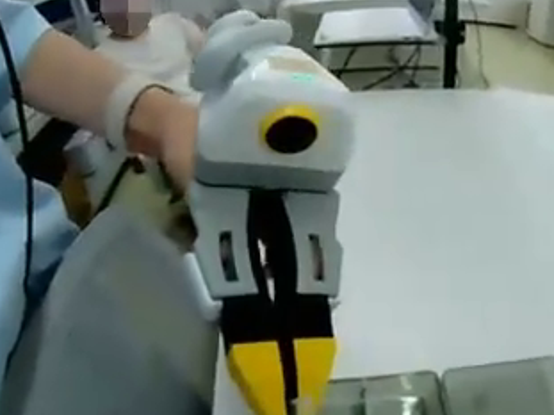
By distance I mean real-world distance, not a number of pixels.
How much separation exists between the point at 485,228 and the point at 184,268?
34.8 cm

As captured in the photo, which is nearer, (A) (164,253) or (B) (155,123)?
(B) (155,123)

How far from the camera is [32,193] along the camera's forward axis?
25.9 centimetres

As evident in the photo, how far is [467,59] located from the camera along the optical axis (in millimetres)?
2834

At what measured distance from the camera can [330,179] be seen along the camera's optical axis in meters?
0.19

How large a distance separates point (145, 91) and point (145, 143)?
4.4 centimetres

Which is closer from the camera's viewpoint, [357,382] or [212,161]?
[212,161]

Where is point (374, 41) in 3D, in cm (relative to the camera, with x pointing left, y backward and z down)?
(-19.4, -73.5, -36.2)

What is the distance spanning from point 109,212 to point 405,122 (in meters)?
0.50

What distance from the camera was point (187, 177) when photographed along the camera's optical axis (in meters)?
0.21

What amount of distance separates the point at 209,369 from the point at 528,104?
769 millimetres

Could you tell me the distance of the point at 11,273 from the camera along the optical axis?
0.719ft

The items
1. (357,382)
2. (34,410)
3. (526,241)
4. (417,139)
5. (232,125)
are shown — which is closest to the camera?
(232,125)

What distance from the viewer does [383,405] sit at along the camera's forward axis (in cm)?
27.4

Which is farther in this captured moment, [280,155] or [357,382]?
[357,382]

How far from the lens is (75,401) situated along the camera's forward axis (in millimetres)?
239

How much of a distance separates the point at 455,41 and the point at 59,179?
5.809 ft

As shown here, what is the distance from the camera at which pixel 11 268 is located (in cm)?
22.0

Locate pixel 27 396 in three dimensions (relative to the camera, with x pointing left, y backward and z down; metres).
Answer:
(0.187, -0.204, 0.122)

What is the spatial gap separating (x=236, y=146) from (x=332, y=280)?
0.08 m

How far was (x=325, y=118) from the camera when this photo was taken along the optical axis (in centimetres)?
16.1

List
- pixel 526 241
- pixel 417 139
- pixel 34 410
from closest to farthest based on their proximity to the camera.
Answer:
pixel 34 410, pixel 526 241, pixel 417 139

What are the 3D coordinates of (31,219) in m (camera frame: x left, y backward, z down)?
(0.187, -0.243, -0.001)
